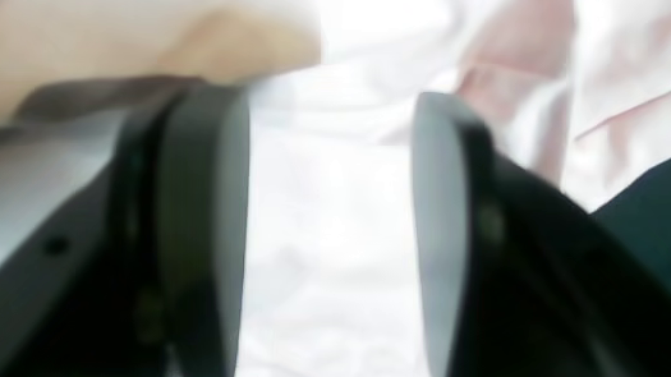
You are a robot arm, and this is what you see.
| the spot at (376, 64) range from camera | 6 in |
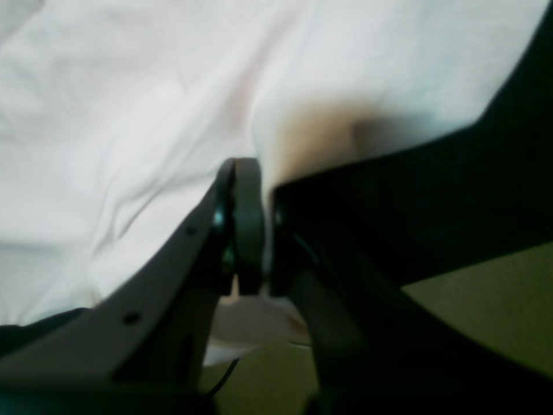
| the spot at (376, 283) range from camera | 3 in |
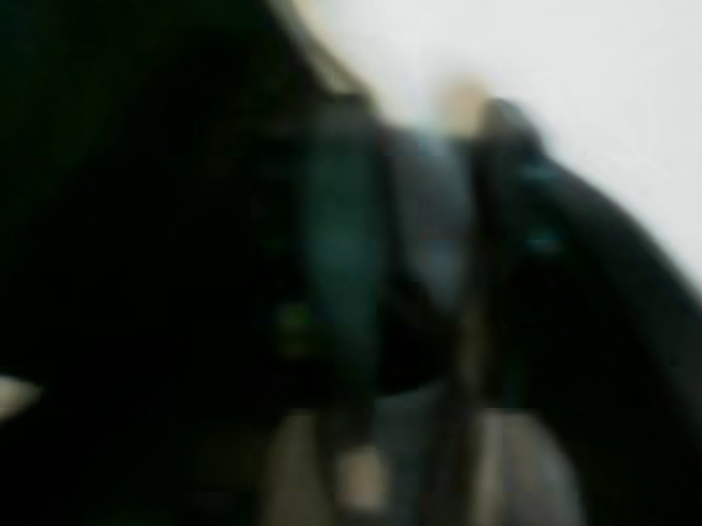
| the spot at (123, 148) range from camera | 4 in |
